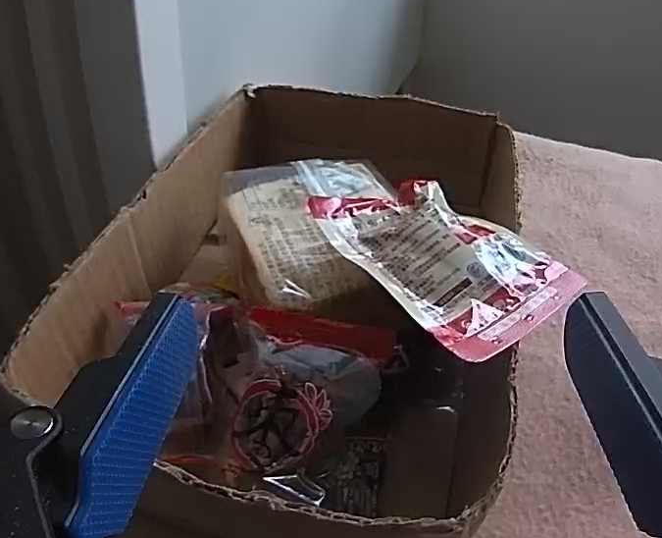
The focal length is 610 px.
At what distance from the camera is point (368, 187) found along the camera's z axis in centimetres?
30.3

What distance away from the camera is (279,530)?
17.3cm

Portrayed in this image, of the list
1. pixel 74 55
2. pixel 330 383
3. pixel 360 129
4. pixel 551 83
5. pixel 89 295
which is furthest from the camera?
pixel 551 83

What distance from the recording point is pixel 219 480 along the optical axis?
0.211 m

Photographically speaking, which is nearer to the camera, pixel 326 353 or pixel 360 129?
pixel 326 353

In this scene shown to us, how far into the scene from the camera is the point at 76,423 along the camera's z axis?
83 millimetres

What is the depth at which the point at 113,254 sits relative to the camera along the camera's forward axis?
0.254 m

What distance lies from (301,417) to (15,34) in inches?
9.96

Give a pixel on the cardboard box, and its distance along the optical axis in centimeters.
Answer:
[472, 517], 16.0 centimeters

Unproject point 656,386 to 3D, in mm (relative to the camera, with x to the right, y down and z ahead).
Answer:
(49, 20, 83)

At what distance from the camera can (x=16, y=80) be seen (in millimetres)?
304

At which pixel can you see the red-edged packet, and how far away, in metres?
(442,262), 0.231 metres

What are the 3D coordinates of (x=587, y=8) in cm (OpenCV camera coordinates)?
(36.5, -35.8, 74.0)

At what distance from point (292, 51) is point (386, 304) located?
0.270m

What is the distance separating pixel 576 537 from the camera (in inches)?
8.19

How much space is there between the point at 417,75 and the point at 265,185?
0.686m

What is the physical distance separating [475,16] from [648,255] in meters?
0.597

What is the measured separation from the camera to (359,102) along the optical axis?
0.358 meters

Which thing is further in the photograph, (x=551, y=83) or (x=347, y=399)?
(x=551, y=83)
